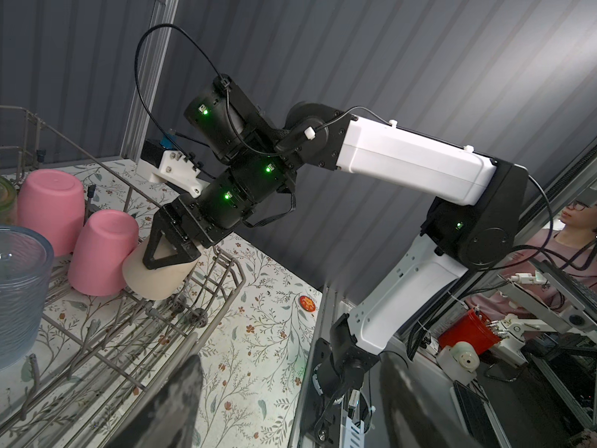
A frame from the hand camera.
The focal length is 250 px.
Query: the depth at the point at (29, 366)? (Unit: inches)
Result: 11.7 in
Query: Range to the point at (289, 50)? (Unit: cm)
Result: 60.7 cm
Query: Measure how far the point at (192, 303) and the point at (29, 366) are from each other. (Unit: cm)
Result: 22.6 cm
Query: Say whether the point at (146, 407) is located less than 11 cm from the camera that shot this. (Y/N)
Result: Y
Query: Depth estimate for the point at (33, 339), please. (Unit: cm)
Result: 28.2 cm
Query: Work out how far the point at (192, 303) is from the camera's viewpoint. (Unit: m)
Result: 0.487 m
